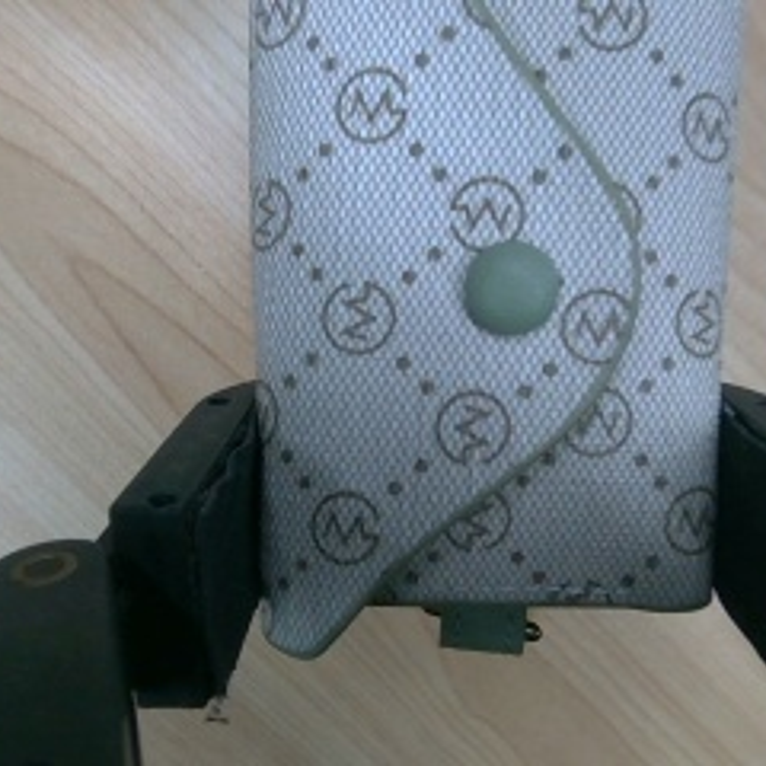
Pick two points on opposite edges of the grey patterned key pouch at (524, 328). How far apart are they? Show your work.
Real size: about 5.4 cm
Edge pixels: (260, 328), (719, 328)
Size in the image = 719 - 260 = 459 px
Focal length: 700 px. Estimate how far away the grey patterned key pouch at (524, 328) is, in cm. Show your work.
Distance = focal length * real size / size in the image = 700 * 5.4 / 459 = 8.2 cm
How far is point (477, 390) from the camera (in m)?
0.080
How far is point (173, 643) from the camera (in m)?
0.069
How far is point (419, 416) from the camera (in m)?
0.081
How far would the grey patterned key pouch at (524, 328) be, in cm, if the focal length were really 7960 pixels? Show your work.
Distance = focal length * real size / size in the image = 7960 * 5.4 / 459 = 93.6 cm
